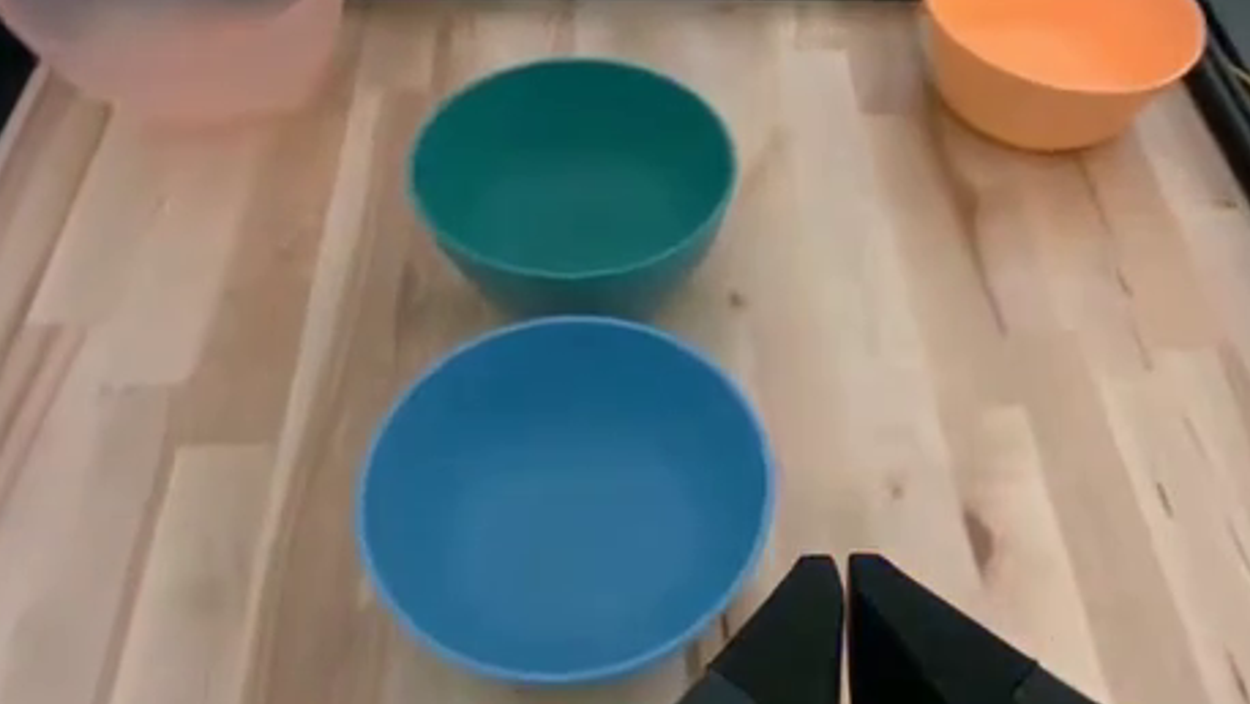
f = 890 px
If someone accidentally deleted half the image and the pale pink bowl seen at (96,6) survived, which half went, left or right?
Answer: right
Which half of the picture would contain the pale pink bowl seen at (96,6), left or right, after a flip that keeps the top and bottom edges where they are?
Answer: right
